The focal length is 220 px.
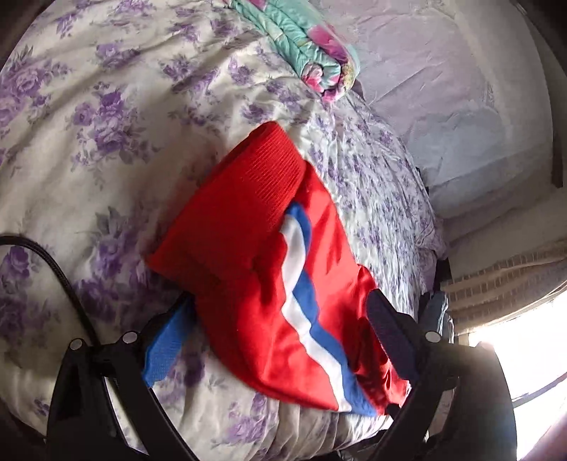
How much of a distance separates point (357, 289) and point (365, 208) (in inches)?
8.61

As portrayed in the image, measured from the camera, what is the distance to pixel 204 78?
0.156m

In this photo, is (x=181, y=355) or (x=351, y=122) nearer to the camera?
(x=181, y=355)

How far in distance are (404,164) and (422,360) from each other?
878 millimetres

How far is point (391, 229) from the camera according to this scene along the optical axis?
56.5cm

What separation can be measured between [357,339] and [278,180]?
21.5 cm

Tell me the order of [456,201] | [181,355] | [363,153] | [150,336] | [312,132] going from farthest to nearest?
[456,201]
[363,153]
[312,132]
[181,355]
[150,336]

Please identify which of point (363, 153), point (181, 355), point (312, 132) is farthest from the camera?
point (363, 153)

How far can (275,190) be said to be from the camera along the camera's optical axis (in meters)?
0.102

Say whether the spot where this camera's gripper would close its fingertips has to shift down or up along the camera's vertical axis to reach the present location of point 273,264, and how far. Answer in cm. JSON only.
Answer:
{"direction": "up", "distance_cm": 2.2}

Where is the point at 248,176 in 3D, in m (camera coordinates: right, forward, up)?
(-0.015, 0.096, 0.026)

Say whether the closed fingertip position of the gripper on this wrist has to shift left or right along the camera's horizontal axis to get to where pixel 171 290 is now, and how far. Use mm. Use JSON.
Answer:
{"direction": "left", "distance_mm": 56}

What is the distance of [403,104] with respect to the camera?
650 mm

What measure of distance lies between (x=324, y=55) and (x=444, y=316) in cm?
93.4

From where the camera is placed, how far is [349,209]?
34.6cm

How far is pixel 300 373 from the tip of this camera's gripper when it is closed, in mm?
67

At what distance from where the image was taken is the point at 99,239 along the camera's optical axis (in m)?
0.073

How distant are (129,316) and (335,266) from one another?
0.159 metres

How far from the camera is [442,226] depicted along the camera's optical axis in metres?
0.933

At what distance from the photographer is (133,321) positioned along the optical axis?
0.078m

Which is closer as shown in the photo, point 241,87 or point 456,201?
point 241,87

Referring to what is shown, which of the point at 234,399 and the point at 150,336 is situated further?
the point at 234,399

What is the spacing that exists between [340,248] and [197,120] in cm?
15.7

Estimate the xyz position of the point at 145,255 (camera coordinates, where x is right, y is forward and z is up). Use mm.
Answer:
(-67, 92, -11)

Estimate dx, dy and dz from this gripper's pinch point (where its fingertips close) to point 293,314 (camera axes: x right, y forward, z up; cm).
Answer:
(0.8, 0.8, -1.9)

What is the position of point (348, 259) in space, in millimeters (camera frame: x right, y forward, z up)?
(65, 205, -25)

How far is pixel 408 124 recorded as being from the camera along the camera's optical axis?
691 mm
